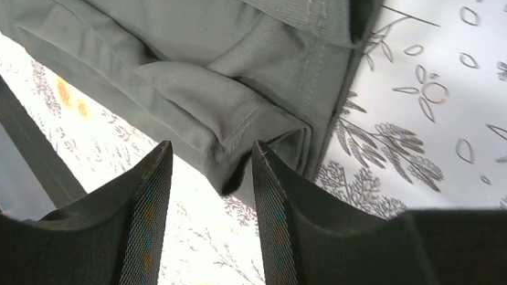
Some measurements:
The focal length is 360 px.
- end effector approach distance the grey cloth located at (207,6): 9 cm.
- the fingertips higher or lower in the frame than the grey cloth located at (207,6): Lower.
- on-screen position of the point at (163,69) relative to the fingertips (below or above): Above.
